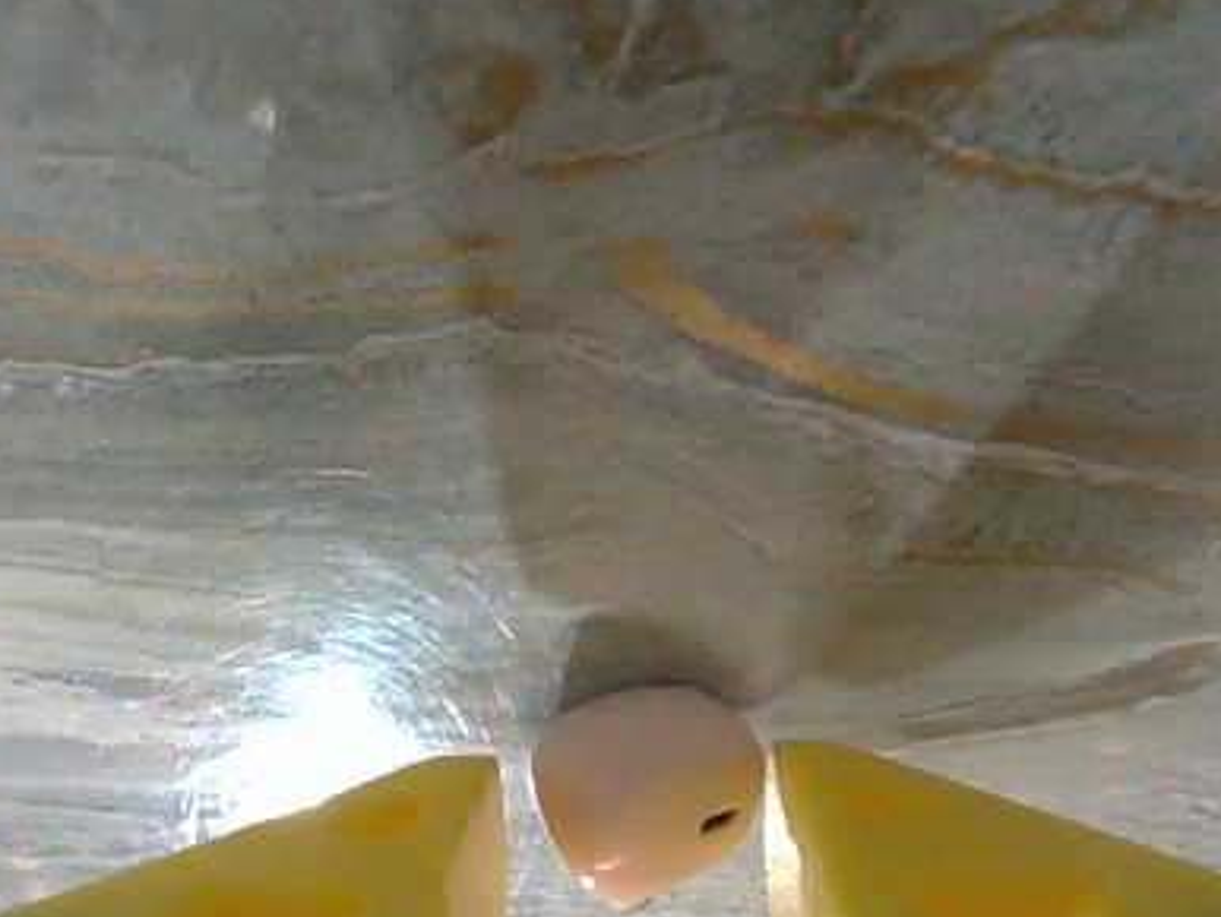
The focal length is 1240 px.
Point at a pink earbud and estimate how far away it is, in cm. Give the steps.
Pixel: (653, 773)
Endpoints: (552, 833), (750, 734)
Size in the image = √((750 - 552)² + (833 - 734)²) = 221 px
Real size ≈ 1.6 cm
Distance = focal length × real size / size in the image = 1240 × 1.6 / 221 = 9.0 cm
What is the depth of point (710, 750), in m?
0.089
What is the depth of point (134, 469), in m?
0.079
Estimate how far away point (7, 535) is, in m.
0.086
